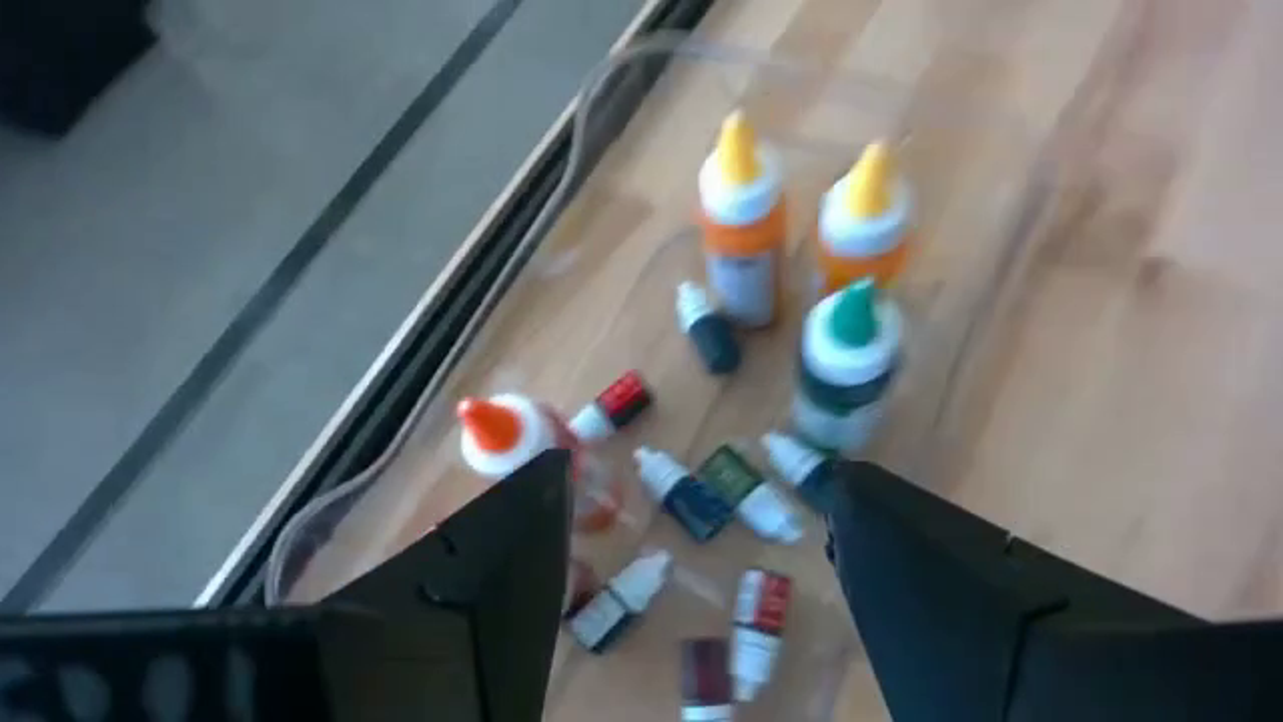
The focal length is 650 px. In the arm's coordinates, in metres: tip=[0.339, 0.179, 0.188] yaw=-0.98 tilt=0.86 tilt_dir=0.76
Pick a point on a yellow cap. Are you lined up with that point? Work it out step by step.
Yellow cap: at (871, 177)
Going straight down, the gripper lands at: (757, 616)
Gap right in the image ≈ 0.054 m
Gap up in the image ≈ 0.123 m
Image right, in the arm's axes = (cos(yaw), sin(yaw)) = (cos(-0.98), sin(-0.98)) = (0.557, -0.830)
Image up, in the arm's axes = (-sin(yaw), cos(yaw)) = (0.830, 0.557)
Move = gap right × image right + gap up × image up = 0.054 × (0.557, -0.830) + 0.123 × (0.830, 0.557) = (0.132, 0.024) m
New position = tip + move = (0.339, 0.179) + (0.132, 0.024) = (0.471, 0.203) m
Length of the move = √(0.132² + 0.024²) = 0.134 m
Lined up (within 0.02 m)? 0.134 ≥ 0.02, so no
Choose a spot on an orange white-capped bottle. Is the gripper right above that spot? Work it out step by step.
Orange white-capped bottle: at (742, 171)
Going straight down, the gripper lands at: (757, 616)
Gap right in the image ≈ 0.011 m, ignoring height (the point only appears left of the landing spot because of the viewpoint)
Gap up in the image ≈ 0.135 m
Image right, in the arm's axes = (cos(yaw), sin(yaw)) = (cos(-0.98), sin(-0.98)) = (0.557, -0.830)
Image up, in the arm's axes = (-sin(yaw), cos(yaw)) = (0.830, 0.557)
Move = gap right × image right + gap up × image up = 0.011 × (0.557, -0.830) + 0.135 × (0.830, 0.557) = (0.118, 0.066) m
New position = tip + move = (0.339, 0.179) + (0.118, 0.066) = (0.457, 0.245) m
Length of the move = √(0.118² + 0.066²) = 0.135 m
Lined up (within 0.02 m)? 0.135 ≥ 0.02, so no
